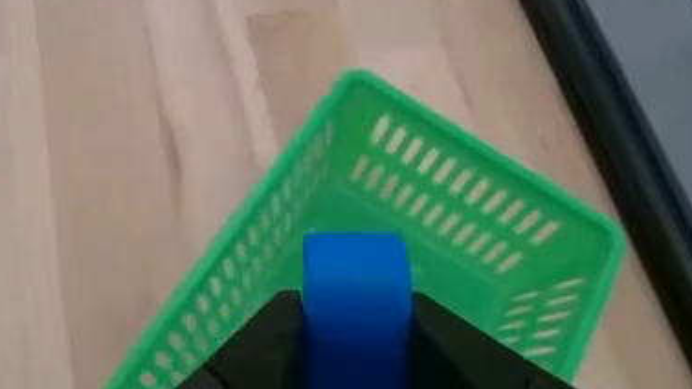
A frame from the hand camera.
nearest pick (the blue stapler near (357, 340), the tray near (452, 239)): the blue stapler
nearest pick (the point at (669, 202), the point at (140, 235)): the point at (140, 235)
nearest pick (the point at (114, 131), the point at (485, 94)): the point at (114, 131)
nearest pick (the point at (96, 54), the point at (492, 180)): the point at (492, 180)
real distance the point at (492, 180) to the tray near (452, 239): 3.8 cm
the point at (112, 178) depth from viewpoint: 23.8 cm
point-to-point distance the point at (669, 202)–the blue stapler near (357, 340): 22.0 cm
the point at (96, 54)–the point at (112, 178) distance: 6.3 cm
